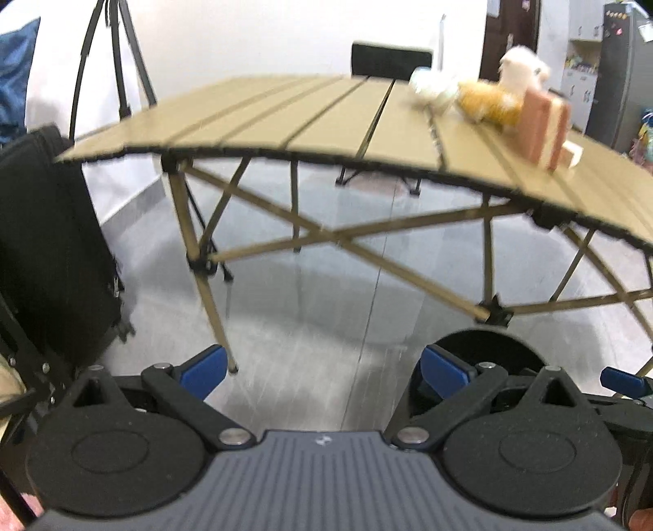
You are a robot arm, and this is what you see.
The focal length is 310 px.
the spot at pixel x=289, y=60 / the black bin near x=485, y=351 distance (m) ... 1.901
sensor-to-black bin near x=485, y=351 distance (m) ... 0.378
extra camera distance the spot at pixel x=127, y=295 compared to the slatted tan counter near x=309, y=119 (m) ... 0.484
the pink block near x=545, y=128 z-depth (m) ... 0.197
